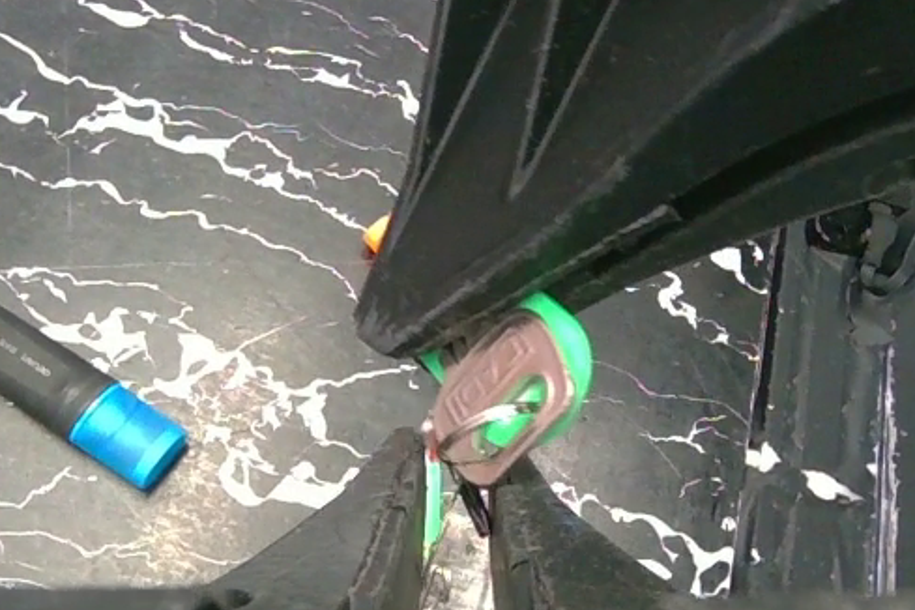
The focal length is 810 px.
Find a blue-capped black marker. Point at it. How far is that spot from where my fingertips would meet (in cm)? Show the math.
Where the fingertips would meet: at (453, 447), depth ~ 14.9 cm
Blue-capped black marker: at (32, 371), depth ~ 28.9 cm
Forward = object depth - fingertip depth = 28.9 - 14.9 = 14.0 cm
Right of the fingertips ~ -15.4 cm
Down from the fingertips ~ -1.0 cm
Total distance = sqrt(forward**2 + right**2 + down**2) = sqrt(14.0**2 + (-15.4)**2 + (-1.0)**2) = 20.8 cm
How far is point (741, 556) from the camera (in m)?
0.352
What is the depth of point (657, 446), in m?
0.359
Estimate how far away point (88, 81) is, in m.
0.353
